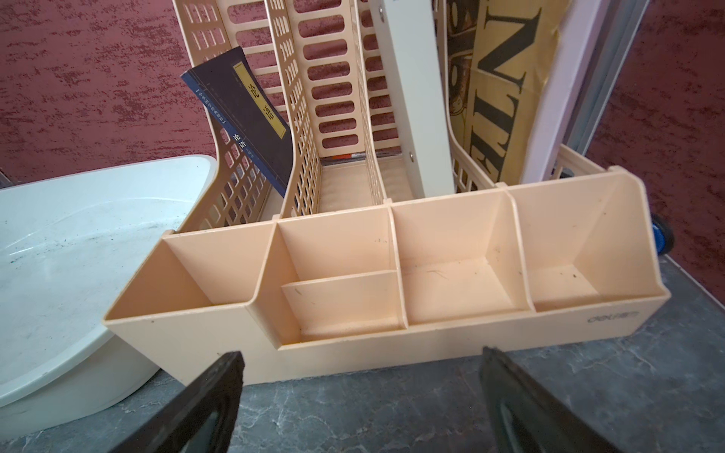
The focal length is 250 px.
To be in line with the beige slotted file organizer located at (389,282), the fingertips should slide 2 cm right.
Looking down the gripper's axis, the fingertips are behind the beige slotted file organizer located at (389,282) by 8 cm.
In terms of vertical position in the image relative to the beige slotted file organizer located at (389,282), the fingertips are further down.
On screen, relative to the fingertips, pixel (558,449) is lower.
